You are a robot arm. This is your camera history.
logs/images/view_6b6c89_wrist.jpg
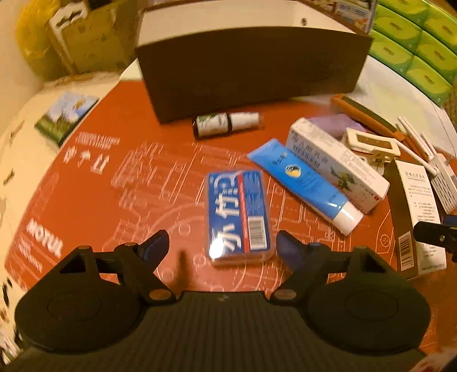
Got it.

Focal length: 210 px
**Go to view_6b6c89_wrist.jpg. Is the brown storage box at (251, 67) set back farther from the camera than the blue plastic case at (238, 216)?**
yes

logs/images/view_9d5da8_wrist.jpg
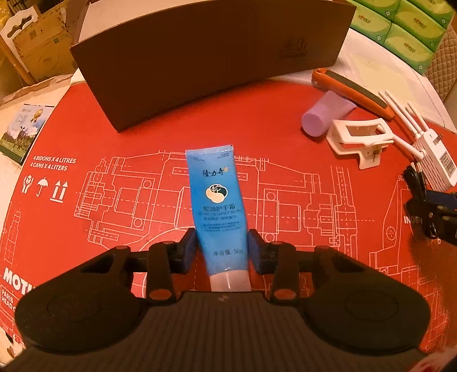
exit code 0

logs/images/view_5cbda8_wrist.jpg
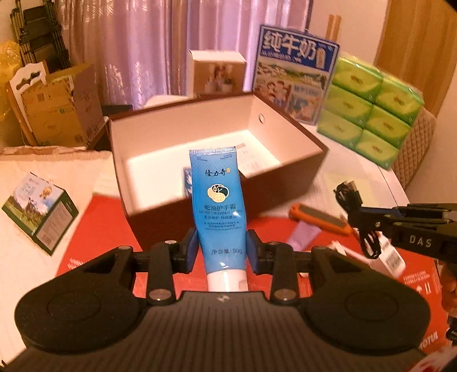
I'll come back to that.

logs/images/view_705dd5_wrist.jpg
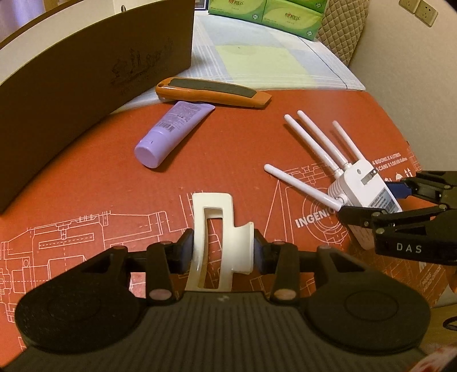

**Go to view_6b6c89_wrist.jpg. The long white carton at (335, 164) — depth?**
197mm

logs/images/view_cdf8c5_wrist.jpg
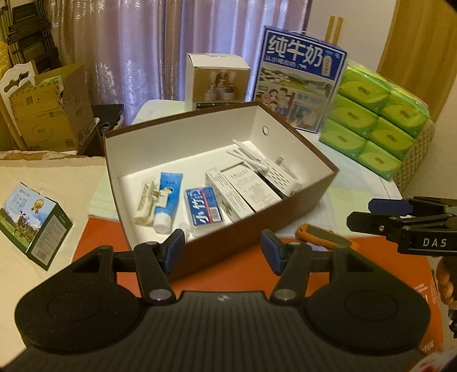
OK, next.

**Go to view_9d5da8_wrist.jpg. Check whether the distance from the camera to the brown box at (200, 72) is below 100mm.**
no

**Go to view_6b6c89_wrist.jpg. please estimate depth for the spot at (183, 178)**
232mm

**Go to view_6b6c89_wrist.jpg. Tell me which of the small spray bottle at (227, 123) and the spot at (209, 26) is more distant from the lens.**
the spot at (209, 26)

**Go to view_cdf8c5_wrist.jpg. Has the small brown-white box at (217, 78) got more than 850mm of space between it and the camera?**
no

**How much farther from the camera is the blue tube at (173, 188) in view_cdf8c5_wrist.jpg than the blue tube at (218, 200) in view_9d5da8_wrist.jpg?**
236mm

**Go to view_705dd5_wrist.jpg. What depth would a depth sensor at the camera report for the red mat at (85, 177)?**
186mm

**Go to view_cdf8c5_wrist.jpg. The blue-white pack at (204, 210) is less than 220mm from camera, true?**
no

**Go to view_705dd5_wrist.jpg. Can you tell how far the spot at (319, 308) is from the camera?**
50mm

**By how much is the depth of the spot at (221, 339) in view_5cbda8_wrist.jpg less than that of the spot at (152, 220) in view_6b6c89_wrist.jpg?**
162mm

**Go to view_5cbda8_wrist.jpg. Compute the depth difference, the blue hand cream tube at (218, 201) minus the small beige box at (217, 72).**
-307mm

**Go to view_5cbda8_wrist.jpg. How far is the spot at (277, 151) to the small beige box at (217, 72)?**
241mm

